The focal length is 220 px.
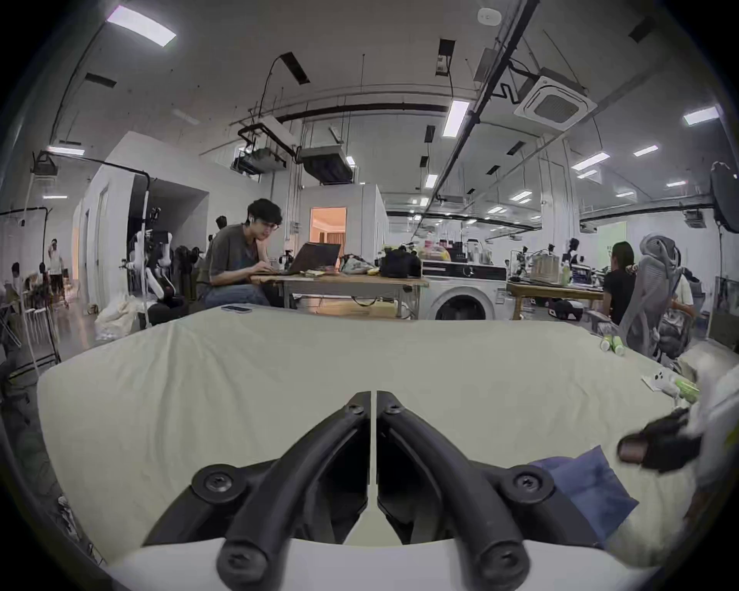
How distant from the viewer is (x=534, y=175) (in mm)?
5079

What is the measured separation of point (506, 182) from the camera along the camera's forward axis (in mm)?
6464

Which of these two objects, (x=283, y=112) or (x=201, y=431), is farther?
(x=283, y=112)

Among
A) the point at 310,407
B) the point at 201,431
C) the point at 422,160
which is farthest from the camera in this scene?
the point at 422,160

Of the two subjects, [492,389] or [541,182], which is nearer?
[492,389]

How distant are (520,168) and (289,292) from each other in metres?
8.270

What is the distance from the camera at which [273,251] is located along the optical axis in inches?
223.00

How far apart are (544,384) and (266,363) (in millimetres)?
672

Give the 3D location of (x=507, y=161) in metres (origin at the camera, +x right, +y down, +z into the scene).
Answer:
(5.145, -5.079, 6.150)

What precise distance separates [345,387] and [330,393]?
35 millimetres

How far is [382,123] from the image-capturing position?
5251mm

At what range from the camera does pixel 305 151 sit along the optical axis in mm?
4531

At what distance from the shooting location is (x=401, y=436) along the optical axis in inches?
2.91

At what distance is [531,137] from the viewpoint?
444.6 cm

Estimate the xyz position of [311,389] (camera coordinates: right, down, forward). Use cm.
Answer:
(-11.6, 18.6, 40.1)

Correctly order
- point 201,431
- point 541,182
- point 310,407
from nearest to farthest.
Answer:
point 201,431, point 310,407, point 541,182

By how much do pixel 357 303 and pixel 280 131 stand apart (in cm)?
386.9

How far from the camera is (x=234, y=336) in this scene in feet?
2.035

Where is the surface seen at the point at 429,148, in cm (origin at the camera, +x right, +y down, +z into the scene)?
(210.9, -525.4, 646.3)

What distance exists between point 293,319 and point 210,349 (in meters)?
0.427

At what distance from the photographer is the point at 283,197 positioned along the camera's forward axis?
18.084 ft

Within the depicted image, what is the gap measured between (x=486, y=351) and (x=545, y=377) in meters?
0.214

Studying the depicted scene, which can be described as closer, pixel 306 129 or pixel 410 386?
pixel 410 386
